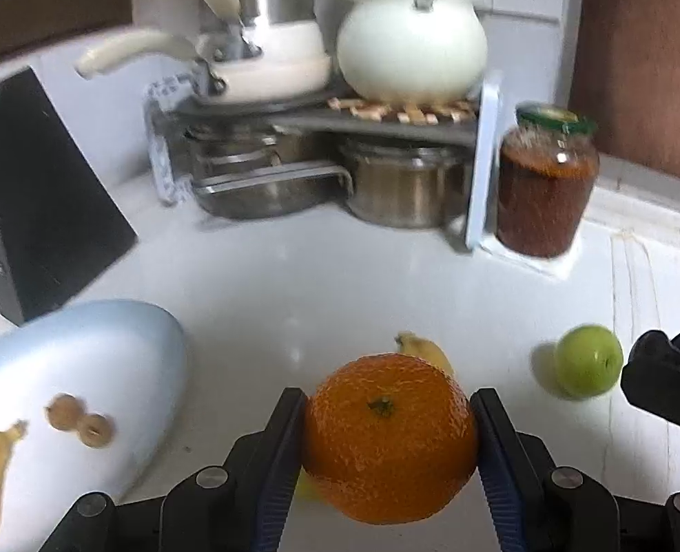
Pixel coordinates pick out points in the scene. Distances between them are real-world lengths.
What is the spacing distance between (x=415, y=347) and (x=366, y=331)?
0.053m

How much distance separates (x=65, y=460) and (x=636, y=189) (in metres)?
0.640

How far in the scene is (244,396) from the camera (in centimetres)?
27.6

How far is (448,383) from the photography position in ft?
0.345

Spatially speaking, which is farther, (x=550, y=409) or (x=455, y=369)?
(x=455, y=369)

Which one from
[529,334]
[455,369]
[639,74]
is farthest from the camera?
[639,74]

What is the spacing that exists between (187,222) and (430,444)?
46.7 cm

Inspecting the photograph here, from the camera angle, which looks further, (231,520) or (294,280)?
(294,280)

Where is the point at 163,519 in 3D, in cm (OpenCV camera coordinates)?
(-3.4, 4.4, 6.3)

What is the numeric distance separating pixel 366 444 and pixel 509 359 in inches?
9.20

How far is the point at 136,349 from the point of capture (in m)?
0.305

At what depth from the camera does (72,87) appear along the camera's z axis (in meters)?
0.395

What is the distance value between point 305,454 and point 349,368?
25 millimetres

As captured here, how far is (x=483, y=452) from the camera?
0.096 metres

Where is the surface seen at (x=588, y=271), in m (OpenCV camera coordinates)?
(0.251, -0.006, 0.378)

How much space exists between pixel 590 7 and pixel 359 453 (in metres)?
0.487

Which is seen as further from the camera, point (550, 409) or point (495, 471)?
point (550, 409)

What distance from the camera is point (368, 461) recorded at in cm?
8.9

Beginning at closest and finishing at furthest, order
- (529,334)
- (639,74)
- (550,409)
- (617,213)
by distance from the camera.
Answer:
(550,409), (529,334), (639,74), (617,213)

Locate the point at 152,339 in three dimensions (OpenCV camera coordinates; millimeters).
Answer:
(-147, 48, 304)

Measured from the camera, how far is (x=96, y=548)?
0.056 meters

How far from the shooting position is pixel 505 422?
3.71 inches

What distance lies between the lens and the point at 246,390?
280 millimetres
